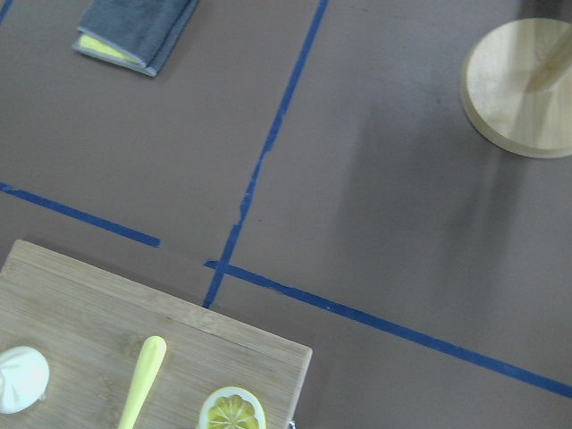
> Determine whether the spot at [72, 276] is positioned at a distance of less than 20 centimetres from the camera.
No.
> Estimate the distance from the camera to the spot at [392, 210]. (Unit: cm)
40.7
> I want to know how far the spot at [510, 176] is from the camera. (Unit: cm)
40.0
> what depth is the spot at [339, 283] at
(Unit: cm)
39.7
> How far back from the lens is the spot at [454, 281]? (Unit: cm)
38.4
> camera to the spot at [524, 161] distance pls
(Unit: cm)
40.2
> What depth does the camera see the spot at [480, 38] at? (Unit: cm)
43.9
